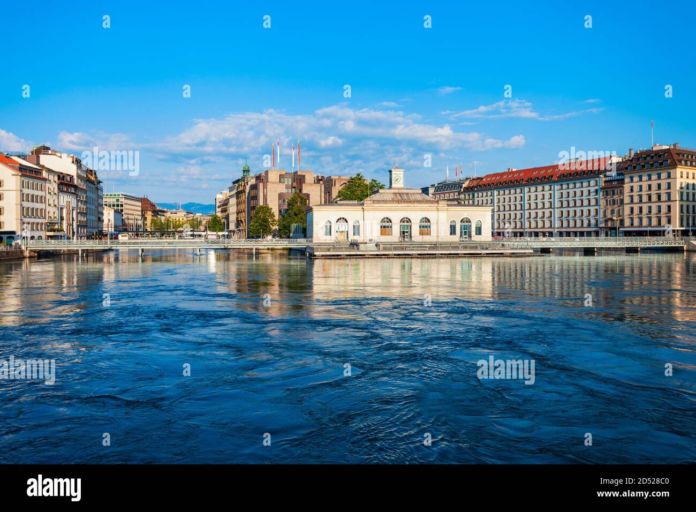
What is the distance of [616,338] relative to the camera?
76.8 ft

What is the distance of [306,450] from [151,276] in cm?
5022

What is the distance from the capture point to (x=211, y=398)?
15.2 metres

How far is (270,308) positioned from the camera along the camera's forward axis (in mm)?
32969

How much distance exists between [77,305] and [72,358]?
16.4m

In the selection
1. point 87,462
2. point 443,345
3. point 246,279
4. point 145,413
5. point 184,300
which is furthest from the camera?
point 246,279

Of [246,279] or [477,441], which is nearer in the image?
[477,441]

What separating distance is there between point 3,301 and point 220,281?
1860 cm

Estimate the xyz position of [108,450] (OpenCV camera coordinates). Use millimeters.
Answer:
(-4900, 3989, 11711)

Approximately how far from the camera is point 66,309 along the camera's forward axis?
33000 mm

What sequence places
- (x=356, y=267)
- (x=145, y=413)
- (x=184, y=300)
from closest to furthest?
1. (x=145, y=413)
2. (x=184, y=300)
3. (x=356, y=267)

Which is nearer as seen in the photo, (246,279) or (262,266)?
(246,279)

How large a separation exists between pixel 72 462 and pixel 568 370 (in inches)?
557

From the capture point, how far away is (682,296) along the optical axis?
3797 centimetres

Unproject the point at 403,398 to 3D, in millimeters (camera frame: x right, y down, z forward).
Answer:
(1483, 3783, 15148)

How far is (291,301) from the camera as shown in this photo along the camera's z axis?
36125 millimetres

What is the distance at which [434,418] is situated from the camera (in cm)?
1368

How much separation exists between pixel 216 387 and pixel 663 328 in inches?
802

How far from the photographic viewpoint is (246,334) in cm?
2450

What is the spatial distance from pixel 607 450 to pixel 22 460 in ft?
38.5

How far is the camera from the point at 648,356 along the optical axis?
2003 centimetres

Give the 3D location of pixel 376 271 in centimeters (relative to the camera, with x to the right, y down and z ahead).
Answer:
(316, 174, 6297)

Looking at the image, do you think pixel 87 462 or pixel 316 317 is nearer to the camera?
pixel 87 462
